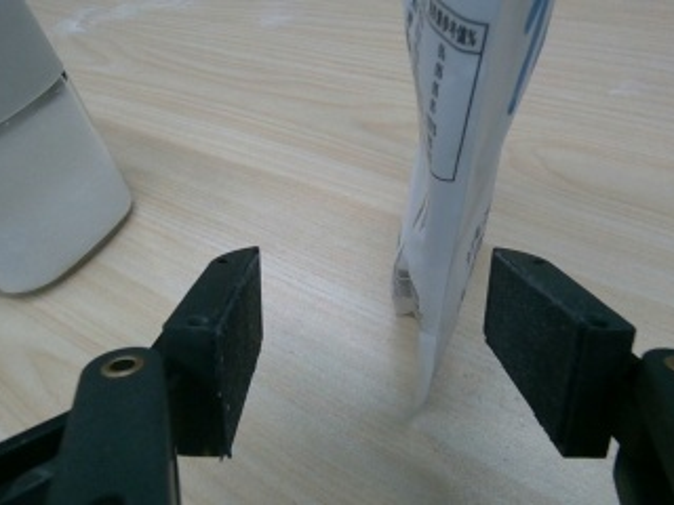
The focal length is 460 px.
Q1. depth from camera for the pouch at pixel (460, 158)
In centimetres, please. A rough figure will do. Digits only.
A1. 8

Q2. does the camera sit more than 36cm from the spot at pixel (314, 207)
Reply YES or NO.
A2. NO.

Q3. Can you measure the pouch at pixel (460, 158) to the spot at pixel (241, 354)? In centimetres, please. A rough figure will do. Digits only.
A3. 5

